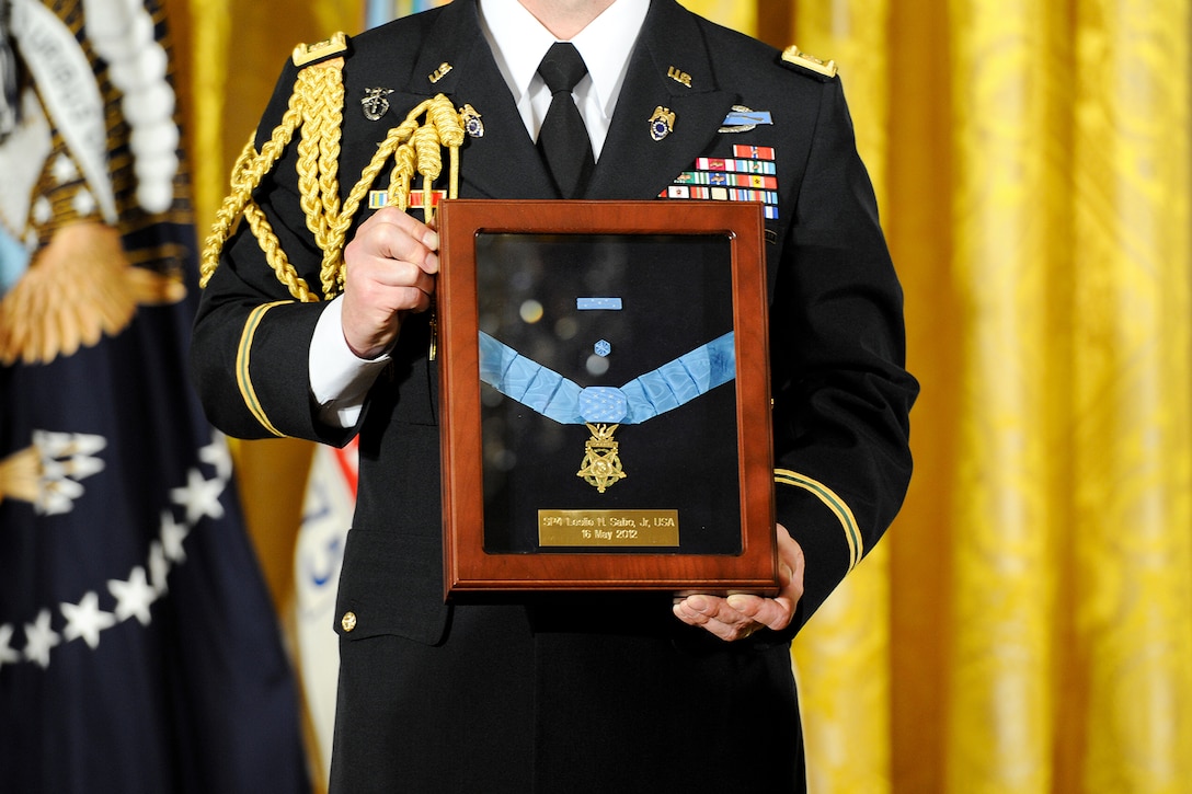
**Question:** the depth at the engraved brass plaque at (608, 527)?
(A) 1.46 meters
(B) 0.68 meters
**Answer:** A

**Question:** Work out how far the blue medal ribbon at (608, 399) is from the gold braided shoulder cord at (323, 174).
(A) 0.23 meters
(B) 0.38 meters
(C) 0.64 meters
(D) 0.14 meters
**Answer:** B

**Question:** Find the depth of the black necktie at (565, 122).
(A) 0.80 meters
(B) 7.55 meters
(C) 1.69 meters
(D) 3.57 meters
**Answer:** C

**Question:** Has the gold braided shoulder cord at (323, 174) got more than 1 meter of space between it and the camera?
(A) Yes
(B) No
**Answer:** A

